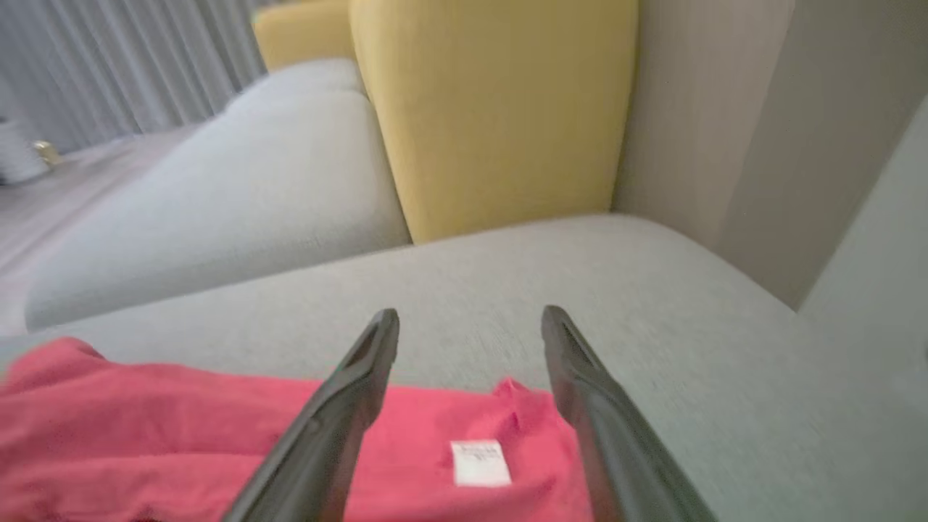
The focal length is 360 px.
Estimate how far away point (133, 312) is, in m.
0.35
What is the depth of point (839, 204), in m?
0.42
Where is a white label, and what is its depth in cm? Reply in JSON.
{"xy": [478, 462], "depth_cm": 17.7}
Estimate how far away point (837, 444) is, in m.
0.19
